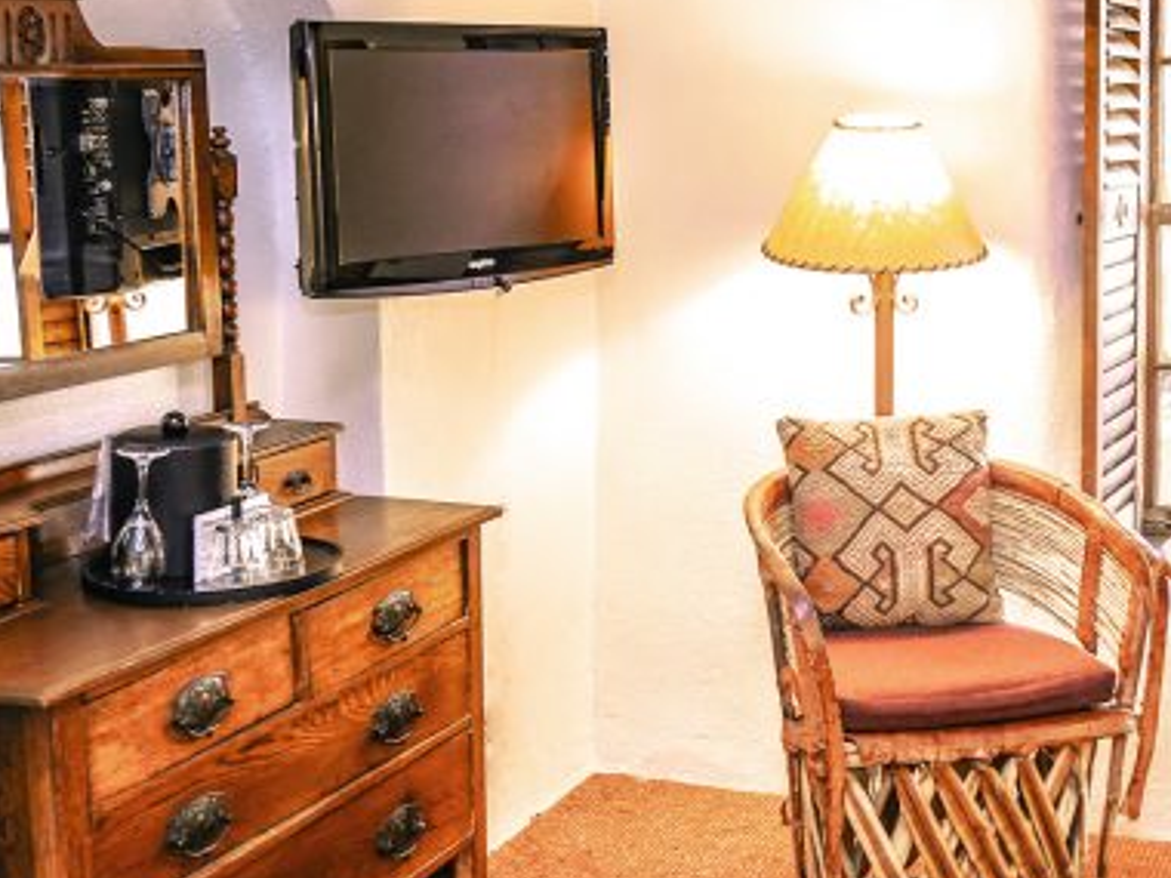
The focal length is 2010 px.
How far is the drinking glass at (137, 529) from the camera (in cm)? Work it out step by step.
Opposite edges: (138, 451), (138, 591)
Actual size ≈ 20.1 cm
Apparent size = 591 - 451 = 140 px
Depth = focal length * actual size / apparent size = 2010 * 20.1 / 140 = 288.6 cm
